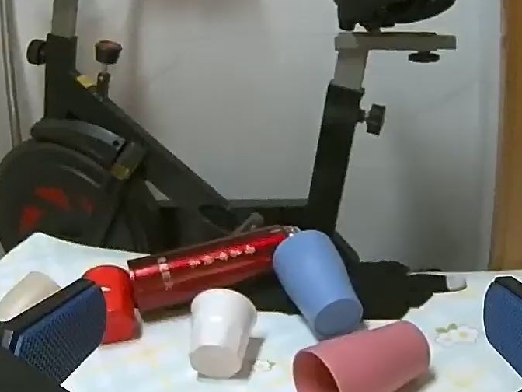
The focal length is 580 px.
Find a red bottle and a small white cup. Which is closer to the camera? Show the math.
Red bottle: at (173, 278), depth ≈ 57.7 cm
Small white cup: at (225, 316), depth ≈ 50.1 cm
Compare the depths: 50.1 < 57.7
Answer: small white cup
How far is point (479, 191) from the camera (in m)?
1.223
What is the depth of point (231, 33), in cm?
125.2
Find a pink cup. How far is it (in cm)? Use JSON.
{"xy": [342, 376], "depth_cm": 40.4}
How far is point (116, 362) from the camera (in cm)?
51.5
